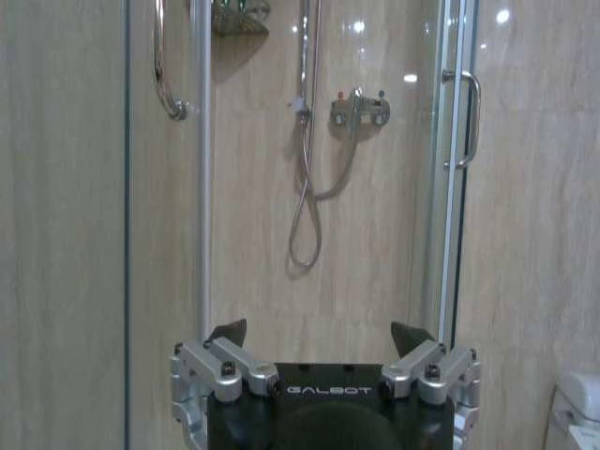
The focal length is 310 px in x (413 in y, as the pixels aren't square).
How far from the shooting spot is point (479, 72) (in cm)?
102.9

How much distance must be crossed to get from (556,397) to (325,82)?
110.0 centimetres

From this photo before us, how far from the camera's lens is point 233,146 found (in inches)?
48.70

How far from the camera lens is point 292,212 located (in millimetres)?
1192

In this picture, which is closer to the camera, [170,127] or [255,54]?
[170,127]

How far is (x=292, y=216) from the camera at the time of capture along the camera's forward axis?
119.1 cm

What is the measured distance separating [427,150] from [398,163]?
98 mm

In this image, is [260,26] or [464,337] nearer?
[464,337]

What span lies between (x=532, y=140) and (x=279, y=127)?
0.869m

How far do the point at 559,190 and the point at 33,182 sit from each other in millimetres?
1426

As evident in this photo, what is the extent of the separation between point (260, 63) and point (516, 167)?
3.143ft

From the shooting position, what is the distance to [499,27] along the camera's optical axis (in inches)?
40.11

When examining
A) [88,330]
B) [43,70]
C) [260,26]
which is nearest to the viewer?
[43,70]

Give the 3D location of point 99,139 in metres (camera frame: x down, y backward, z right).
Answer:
(-0.160, -0.752, -0.506)

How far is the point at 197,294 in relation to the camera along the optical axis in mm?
491

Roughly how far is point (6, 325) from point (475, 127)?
1005 millimetres

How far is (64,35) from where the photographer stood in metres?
0.662

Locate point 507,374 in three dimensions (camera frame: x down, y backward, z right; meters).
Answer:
(0.380, -1.040, 0.689)

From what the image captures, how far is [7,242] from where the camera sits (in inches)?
22.75

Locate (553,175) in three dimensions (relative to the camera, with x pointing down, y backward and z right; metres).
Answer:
(-0.122, -0.999, 0.810)

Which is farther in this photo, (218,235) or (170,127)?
(218,235)

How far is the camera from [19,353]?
60.1cm

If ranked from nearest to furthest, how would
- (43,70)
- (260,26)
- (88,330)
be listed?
(43,70) < (88,330) < (260,26)
